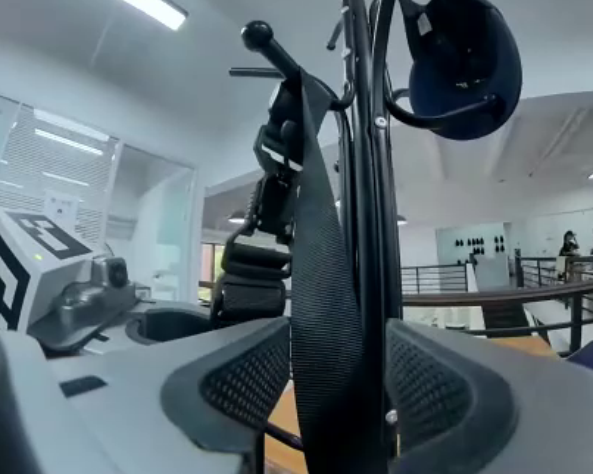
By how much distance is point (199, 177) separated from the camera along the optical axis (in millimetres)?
2574

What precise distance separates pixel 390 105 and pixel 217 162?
2.807 m

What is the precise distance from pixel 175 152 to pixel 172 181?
1.135ft

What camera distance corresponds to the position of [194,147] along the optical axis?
2.541 metres

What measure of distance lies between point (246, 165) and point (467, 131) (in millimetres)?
2287

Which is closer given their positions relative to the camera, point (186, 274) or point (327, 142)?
point (327, 142)

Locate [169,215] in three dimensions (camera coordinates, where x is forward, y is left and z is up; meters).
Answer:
(2.487, 1.469, 0.224)

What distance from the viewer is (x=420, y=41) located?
0.216m

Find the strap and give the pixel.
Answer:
(330,329)

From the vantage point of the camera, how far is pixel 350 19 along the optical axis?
193mm

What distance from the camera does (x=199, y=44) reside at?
1821mm

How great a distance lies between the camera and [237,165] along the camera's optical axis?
7.728ft

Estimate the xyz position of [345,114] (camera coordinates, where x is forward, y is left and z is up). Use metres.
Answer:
(0.180, -0.041, 0.111)

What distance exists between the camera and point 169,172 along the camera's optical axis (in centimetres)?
244.9

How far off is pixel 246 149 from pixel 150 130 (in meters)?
1.110

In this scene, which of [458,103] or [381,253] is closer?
[381,253]

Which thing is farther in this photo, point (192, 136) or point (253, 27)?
point (192, 136)

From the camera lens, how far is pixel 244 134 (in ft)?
7.848
